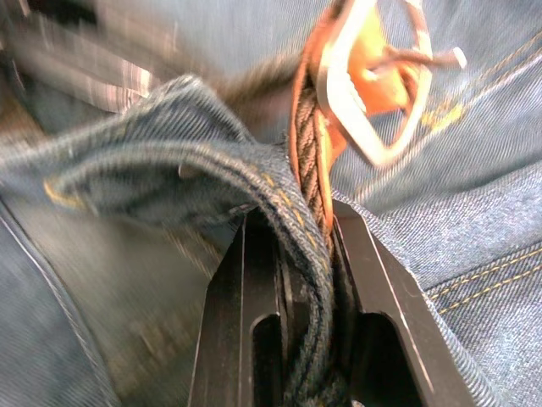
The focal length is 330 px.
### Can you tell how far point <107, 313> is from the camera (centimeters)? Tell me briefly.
Roughly 11.1 cm from the viewpoint.

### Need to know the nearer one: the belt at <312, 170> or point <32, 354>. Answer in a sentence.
That would be the belt at <312, 170>.

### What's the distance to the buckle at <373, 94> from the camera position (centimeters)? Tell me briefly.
Estimated at 7.7 cm.

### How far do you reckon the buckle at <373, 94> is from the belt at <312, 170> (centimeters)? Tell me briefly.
roughly 2.6 cm

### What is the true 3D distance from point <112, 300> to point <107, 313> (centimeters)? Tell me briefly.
approx 0.4 cm

